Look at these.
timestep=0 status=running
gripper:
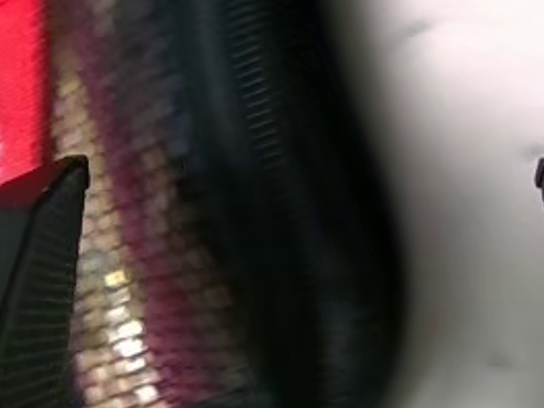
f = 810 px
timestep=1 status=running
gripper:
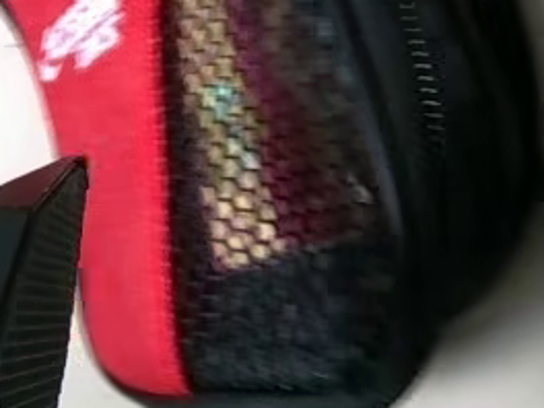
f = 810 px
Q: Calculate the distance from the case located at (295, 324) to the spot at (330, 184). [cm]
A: Roughly 2.7 centimetres
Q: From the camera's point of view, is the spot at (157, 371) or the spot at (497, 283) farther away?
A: The spot at (157, 371)
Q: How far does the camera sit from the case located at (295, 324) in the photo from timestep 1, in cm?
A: Roughly 14.5 centimetres
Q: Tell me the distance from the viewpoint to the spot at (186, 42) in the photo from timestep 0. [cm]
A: Roughly 13.9 centimetres
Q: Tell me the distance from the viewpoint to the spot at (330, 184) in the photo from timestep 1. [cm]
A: Roughly 13.5 centimetres
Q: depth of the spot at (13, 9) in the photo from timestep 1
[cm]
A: Roughly 20.7 centimetres
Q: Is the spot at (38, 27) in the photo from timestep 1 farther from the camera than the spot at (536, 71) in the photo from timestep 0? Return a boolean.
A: True
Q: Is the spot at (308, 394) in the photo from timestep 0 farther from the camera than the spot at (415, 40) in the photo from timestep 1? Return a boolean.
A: True
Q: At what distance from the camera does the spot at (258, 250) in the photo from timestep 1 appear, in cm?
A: Roughly 14.8 centimetres
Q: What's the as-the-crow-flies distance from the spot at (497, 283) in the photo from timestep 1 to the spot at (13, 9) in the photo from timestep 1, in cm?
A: Roughly 13.9 centimetres
